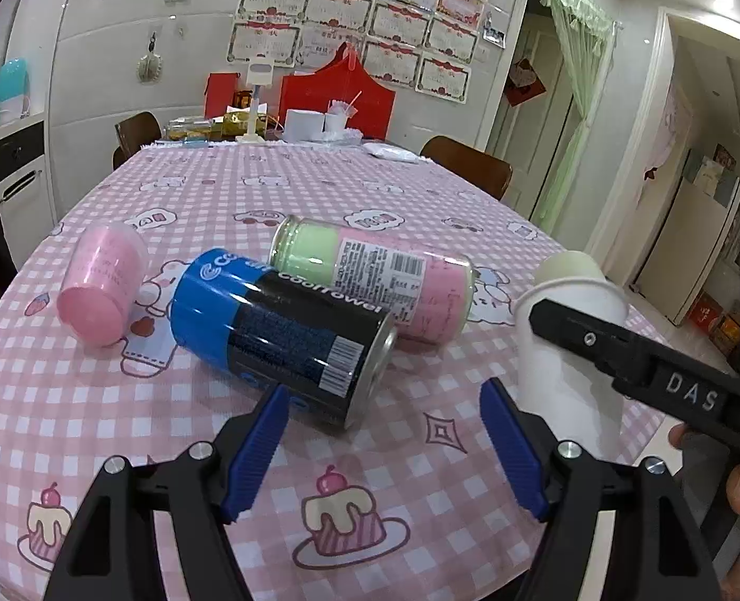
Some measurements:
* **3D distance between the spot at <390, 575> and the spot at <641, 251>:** 353 centimetres
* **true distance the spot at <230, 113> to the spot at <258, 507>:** 96 centimetres
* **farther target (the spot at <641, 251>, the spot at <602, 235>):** the spot at <641, 251>
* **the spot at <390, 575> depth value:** 10 centimetres
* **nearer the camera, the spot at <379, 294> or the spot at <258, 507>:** the spot at <258, 507>
